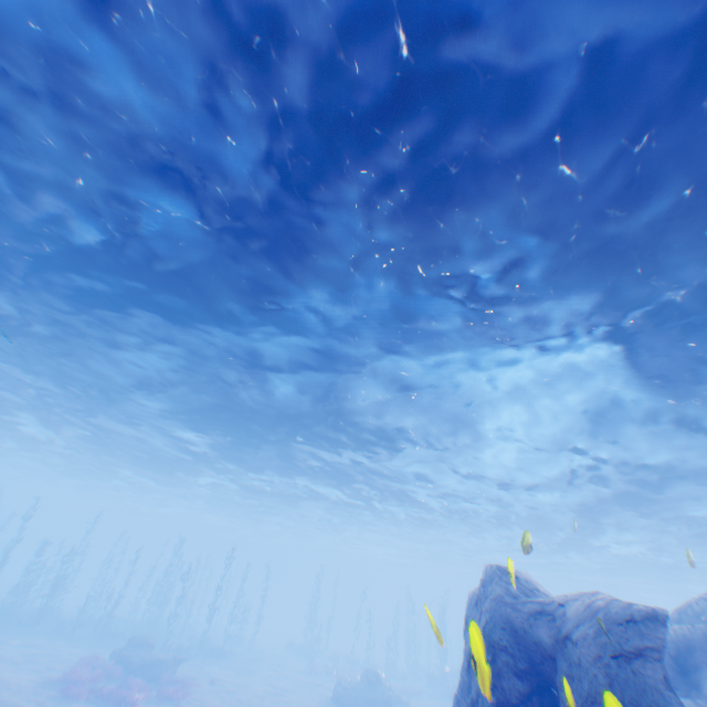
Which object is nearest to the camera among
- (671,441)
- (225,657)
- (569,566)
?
(671,441)

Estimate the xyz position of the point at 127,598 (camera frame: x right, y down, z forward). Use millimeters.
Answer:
(-36726, 39779, 57469)

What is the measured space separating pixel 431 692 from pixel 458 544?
517 inches

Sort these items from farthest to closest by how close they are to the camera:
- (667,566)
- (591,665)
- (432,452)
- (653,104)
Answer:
(667,566)
(432,452)
(653,104)
(591,665)

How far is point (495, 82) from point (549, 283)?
4.73 metres

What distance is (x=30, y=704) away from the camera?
14.7 m

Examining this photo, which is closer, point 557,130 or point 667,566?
point 557,130

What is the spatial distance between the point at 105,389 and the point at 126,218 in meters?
13.6

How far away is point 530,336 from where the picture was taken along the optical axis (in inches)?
405

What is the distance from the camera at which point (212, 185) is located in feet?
26.1

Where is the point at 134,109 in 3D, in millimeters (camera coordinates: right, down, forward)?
(-4274, -4748, 6891)

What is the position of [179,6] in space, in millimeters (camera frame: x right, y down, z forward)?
(-2707, -5405, 5500)

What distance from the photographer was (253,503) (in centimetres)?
3997

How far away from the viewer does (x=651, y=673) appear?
189 inches

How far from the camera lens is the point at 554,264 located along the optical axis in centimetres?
820

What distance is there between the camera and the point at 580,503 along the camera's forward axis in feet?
71.2

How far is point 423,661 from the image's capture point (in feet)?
165

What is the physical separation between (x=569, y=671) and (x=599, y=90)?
8998mm

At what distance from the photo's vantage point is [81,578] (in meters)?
76.4

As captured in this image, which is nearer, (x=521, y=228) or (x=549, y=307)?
(x=521, y=228)

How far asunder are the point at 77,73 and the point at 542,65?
809 centimetres

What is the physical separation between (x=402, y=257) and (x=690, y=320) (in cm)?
744

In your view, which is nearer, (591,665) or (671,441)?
(591,665)
